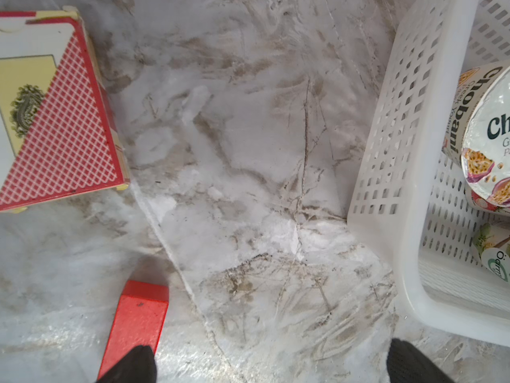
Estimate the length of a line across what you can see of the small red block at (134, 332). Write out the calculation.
Real size ~ 2.8 cm
Edges: (112, 326), (159, 339)
Apparent size = sqrt((159 - 112)**2 + (339 - 326)**2) = 49 px
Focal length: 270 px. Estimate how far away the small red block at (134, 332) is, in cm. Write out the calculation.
Distance from the camera = focal length * real size / apparent size = 270 * 2.8 / 49 = 15.4 cm
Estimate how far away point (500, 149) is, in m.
0.182
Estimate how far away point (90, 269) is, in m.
0.175
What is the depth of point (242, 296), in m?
0.212
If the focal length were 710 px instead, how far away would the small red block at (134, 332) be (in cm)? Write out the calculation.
Distance from the camera = focal length * real size / apparent size = 710 * 2.8 / 49 = 40.6 cm
